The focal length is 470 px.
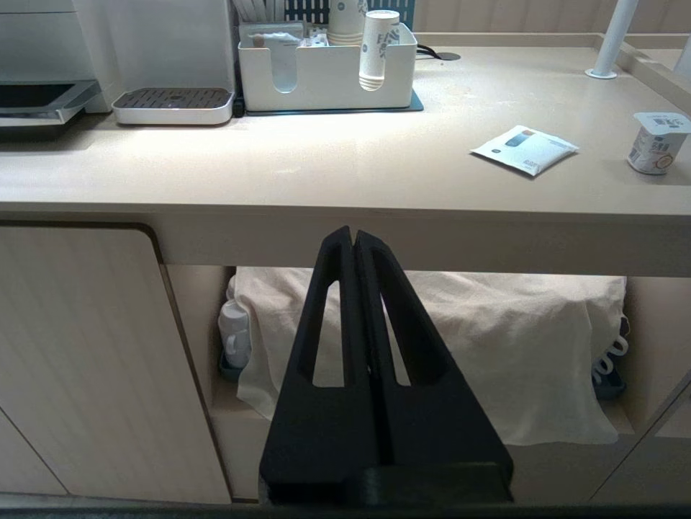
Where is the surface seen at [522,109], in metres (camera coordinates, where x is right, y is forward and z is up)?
(0.292, 0.801, 0.248)

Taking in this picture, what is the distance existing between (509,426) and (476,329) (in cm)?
19.8

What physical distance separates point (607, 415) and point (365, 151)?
0.689 m

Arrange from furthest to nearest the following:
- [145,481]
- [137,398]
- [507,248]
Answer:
1. [145,481]
2. [137,398]
3. [507,248]

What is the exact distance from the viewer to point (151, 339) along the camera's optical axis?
0.704 meters

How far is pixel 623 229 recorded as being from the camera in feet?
1.893

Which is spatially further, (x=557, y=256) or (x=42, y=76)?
(x=42, y=76)

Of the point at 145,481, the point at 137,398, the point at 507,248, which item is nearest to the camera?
the point at 507,248

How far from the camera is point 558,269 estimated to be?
2.027ft

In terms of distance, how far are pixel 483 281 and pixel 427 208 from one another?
1.282 ft

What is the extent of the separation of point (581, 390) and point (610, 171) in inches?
16.74

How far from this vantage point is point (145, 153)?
2.143ft

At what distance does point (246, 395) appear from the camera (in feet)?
2.904

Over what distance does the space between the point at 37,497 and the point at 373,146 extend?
3.905 feet

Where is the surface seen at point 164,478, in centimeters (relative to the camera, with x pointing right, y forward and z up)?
(-41.0, 101.9, -49.4)

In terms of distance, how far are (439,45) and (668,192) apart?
2.114 ft

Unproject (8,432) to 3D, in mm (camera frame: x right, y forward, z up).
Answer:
(-698, 909, -357)

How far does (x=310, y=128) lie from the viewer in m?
0.727

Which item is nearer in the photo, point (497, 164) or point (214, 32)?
point (497, 164)

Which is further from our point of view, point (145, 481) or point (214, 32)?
point (145, 481)

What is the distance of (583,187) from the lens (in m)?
0.608

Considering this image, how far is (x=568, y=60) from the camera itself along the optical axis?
101.1 cm

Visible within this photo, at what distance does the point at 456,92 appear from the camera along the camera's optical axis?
2.817 feet
